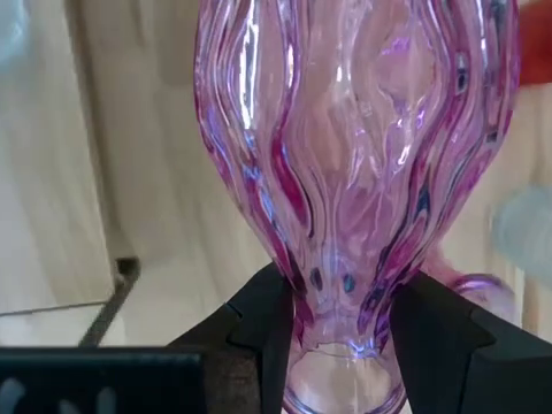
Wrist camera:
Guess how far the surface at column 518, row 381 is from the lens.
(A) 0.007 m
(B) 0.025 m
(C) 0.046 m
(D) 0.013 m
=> (C)
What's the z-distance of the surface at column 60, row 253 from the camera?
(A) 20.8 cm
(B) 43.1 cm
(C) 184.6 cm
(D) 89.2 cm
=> (A)
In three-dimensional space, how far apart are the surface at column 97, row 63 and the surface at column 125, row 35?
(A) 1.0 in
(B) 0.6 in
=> (A)
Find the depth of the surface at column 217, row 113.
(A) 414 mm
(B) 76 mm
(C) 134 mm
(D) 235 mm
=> (B)
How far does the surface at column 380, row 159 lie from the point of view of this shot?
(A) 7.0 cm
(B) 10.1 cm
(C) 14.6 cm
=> (A)
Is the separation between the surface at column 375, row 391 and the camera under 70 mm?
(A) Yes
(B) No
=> (B)
